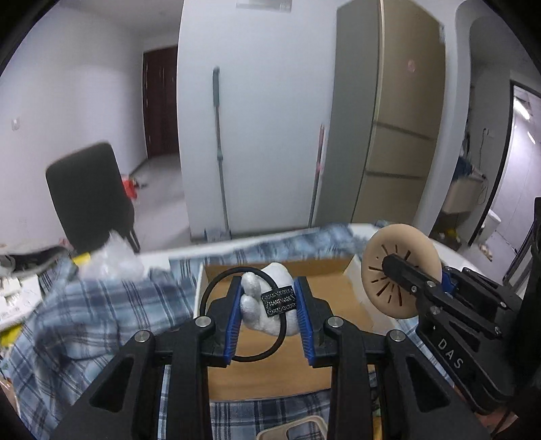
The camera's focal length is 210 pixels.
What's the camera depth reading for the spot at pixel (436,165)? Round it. 109 centimetres
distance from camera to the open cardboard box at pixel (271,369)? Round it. 20 centimetres
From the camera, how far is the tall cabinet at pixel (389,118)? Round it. 75 centimetres
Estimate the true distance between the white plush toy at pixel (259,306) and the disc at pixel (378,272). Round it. 12 centimetres
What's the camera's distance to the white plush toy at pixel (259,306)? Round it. 11 centimetres
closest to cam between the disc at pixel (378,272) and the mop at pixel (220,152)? the disc
